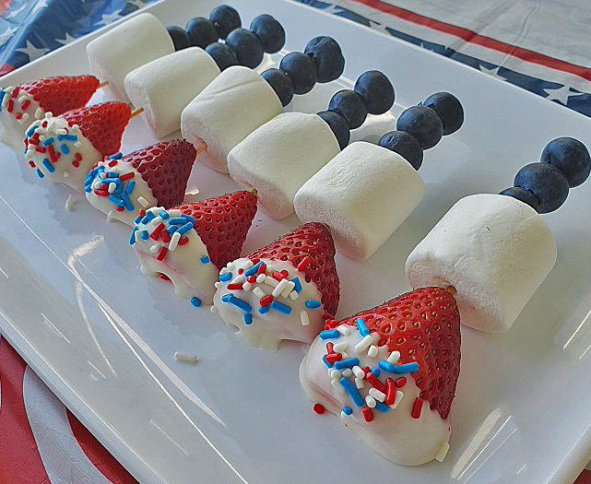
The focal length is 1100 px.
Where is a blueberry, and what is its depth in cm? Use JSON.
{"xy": [544, 184], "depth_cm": 25.5}
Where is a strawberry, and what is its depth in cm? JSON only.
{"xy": [421, 339], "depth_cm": 21.9}
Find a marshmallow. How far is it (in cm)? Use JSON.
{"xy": [485, 258], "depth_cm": 23.4}
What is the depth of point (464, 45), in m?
0.338
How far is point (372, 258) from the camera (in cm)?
26.2
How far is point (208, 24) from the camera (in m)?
0.317
